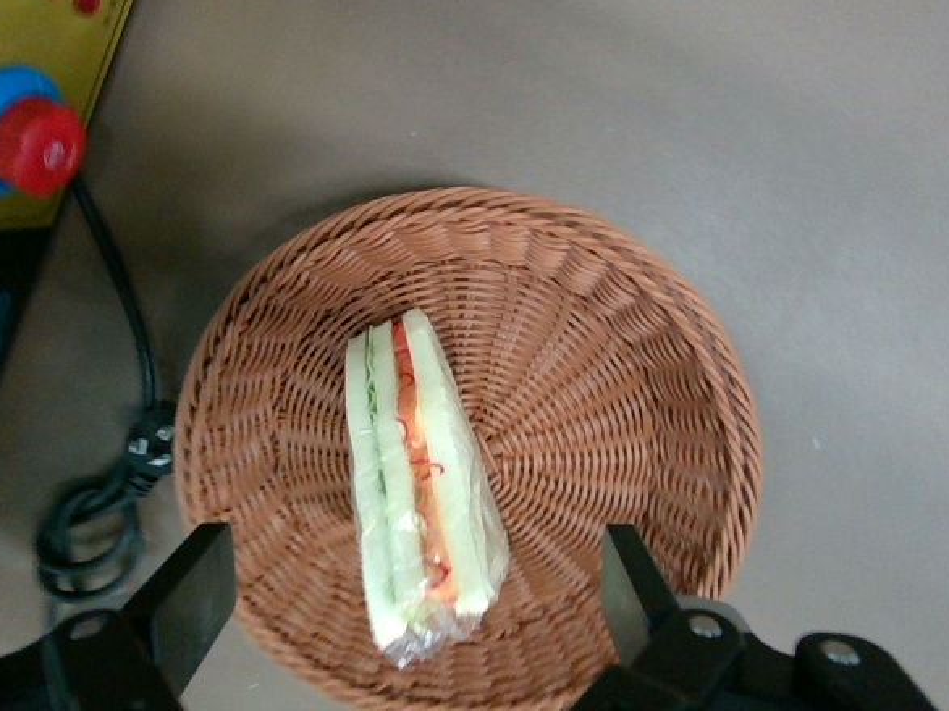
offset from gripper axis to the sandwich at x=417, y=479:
left 10 millimeters; down 31 millimeters
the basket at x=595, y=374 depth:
339 millimeters
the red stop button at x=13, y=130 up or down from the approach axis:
up
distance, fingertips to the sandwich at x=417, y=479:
114 millimeters
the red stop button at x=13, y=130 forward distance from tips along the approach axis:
114 millimeters
